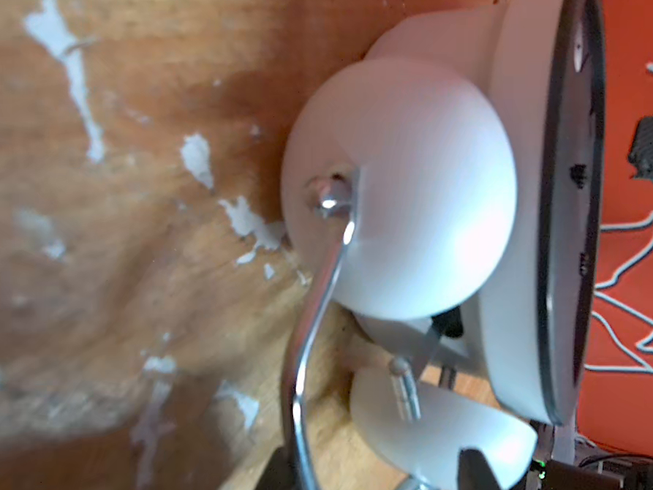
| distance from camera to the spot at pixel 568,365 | 5 inches |
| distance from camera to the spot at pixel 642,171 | 7 inches |
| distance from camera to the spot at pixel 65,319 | 3 inches |
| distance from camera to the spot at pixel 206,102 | 4 inches |
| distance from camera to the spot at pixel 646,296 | 21 inches |
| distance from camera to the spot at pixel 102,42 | 3 inches |
